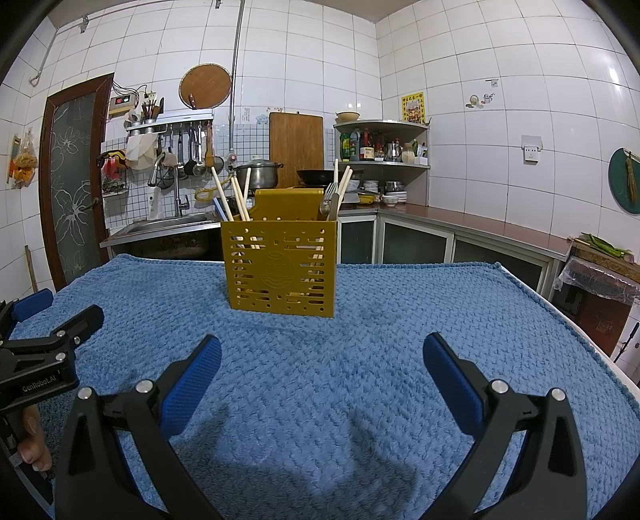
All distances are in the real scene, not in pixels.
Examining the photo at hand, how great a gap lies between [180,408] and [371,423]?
0.522 feet

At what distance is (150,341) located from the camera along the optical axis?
24.8cm

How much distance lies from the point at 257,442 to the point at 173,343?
17.2 centimetres

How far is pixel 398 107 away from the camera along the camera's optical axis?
176.5cm

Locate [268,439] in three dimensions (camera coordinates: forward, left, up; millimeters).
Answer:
(151, 41, -136)

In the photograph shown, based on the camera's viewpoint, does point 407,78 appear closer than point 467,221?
No

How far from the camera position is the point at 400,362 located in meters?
0.237

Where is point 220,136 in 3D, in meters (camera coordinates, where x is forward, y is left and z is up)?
(1.389, 0.667, 0.841)

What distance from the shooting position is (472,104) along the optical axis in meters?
1.178

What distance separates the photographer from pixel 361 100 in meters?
1.807

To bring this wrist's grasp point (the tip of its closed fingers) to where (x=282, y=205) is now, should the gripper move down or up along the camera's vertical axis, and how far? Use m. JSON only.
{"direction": "up", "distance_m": 0.124}

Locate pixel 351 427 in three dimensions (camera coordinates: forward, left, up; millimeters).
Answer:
(164, -24, -132)

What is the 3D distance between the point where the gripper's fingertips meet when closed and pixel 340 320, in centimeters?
19.6

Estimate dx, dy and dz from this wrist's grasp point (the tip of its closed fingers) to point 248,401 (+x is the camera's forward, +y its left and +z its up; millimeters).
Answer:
(57, 65, -86)

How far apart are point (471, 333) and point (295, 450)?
10.14 inches

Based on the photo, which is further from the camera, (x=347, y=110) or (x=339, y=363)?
(x=347, y=110)

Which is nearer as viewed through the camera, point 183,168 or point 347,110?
point 183,168

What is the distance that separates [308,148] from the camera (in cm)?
170.2

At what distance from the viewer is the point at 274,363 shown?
0.778 ft

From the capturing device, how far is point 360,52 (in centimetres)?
164.7

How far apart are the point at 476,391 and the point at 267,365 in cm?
21.3

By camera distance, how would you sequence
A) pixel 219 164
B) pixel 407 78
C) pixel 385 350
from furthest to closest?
1. pixel 407 78
2. pixel 219 164
3. pixel 385 350

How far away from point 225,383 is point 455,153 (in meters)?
1.845

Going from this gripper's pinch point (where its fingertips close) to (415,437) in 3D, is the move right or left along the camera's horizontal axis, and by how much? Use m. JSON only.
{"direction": "right", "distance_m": 0.074}

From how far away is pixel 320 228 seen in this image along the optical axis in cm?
29.3

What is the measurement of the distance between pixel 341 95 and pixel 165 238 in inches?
68.00

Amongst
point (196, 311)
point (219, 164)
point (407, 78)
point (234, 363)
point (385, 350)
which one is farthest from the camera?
point (407, 78)
